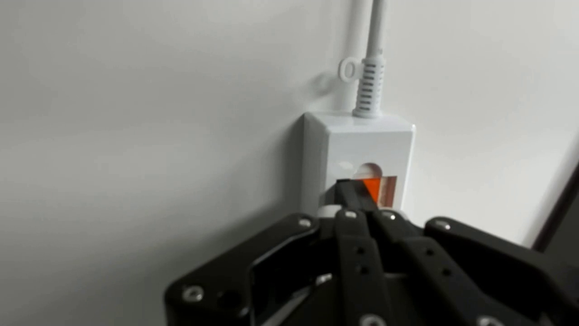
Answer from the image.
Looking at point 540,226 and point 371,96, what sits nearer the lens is point 371,96.
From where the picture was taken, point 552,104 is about twenty-three centimetres away.
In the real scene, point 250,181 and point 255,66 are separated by six centimetres, point to point.
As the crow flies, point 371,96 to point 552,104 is sixteen centimetres.
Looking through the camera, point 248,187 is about nineteen centimetres away.
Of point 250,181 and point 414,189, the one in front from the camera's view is point 250,181.
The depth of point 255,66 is seventeen centimetres.
